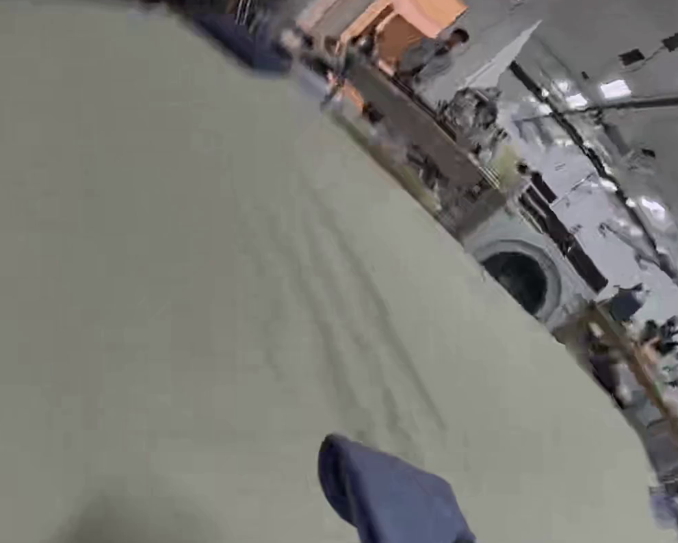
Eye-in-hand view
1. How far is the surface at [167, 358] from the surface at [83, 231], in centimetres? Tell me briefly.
Roughly 12.4 cm.
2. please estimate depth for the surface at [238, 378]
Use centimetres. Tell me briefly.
Depth: 27.1 cm.
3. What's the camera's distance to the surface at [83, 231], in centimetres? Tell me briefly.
Maybe 26.5 cm.
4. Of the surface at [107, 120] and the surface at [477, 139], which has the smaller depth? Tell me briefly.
Should be the surface at [107, 120].
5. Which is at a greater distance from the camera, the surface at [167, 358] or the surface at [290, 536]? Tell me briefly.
The surface at [167, 358] is the more distant one.
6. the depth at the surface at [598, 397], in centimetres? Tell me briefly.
104.9 cm or so.
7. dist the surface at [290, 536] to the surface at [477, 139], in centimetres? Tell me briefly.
Approximately 179.7 cm.
